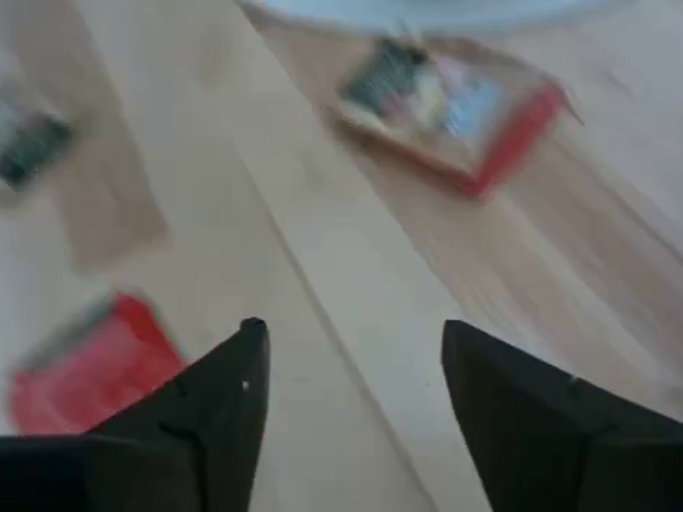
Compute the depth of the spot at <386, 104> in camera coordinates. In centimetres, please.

21.5 centimetres

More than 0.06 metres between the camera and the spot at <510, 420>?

yep

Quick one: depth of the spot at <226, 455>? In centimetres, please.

7.0 centimetres

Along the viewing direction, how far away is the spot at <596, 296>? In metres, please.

0.170 metres

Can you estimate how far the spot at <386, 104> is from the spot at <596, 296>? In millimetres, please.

119 millimetres

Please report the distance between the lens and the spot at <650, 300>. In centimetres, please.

16.7 centimetres

